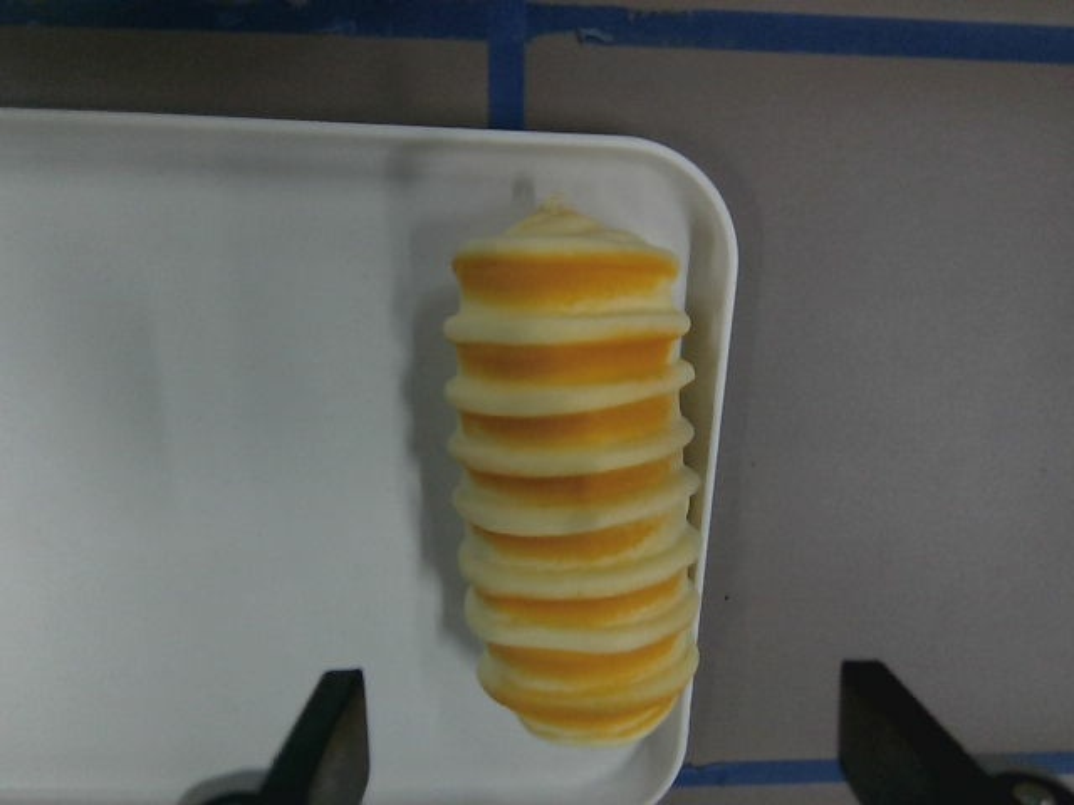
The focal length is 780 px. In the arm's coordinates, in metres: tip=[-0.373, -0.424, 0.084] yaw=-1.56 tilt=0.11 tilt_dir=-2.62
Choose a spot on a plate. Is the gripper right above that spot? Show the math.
Plate: pixel (229, 524)
Where the gripper would land: (579, 599)
Error right in the image ~ -0.103 m
Error up in the image ~ 0.006 m
Image right, in the arm's axes = (cos(yaw), sin(yaw)) = (cos(-1.56), sin(-1.56)) = (0.011, -1.000)
Image up, in the arm's axes = (-sin(yaw), cos(yaw)) = (1.000, 0.011)
Move = error right * image right + error up * image up = -0.103 * (0.011, -1.000) + 0.006 * (1.000, 0.011) = (0.005, 0.103) m
Goal = tip + move = (-0.373, -0.424) + (0.005, 0.103) = (-0.368, -0.321) m
Distance to move = sqrt(0.005**2 + 0.103**2) = 0.103 m
Lined up (within 0.02 m)? 0.103 >= 0.02, so no
